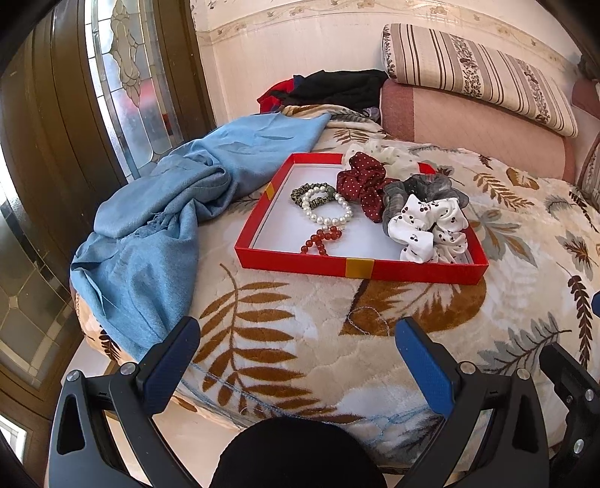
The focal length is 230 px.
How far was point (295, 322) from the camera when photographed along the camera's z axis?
192 millimetres

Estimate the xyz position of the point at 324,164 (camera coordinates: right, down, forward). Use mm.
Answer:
(48, -160, 404)

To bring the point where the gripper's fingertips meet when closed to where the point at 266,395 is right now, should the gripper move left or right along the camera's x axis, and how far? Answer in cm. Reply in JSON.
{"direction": "left", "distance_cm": 2.6}

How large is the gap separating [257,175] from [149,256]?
0.214 meters

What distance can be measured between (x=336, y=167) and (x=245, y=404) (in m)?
0.387

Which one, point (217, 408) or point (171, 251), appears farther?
point (171, 251)

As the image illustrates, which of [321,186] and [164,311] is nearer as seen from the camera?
[164,311]

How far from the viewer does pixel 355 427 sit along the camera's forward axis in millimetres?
135

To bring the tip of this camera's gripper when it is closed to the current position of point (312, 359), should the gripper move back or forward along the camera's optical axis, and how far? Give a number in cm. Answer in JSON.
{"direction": "forward", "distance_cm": 3.9}

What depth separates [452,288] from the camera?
19.6 centimetres

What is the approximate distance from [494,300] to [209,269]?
31.9 cm

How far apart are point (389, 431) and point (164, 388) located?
15.7 centimetres

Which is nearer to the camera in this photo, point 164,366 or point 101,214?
point 164,366

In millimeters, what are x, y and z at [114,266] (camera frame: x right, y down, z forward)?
(-259, 21, 249)

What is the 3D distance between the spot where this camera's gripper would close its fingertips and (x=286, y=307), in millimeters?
75

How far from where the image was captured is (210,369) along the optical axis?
0.566 feet

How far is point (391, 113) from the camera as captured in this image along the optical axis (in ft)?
1.918

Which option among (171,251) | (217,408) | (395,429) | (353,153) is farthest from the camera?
(353,153)

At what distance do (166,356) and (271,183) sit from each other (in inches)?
11.32

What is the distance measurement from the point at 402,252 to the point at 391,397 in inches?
5.26

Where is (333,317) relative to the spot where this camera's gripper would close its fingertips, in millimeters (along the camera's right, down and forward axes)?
(30, 22, 60)

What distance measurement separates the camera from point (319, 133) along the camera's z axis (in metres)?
0.539

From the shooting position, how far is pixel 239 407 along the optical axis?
15.8cm

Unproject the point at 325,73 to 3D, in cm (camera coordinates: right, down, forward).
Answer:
(10.4, -68.9, 69.2)

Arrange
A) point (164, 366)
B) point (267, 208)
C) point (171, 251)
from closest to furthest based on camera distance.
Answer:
point (164, 366), point (171, 251), point (267, 208)

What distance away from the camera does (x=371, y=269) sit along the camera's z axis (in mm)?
204

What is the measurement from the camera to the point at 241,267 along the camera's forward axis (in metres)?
0.245
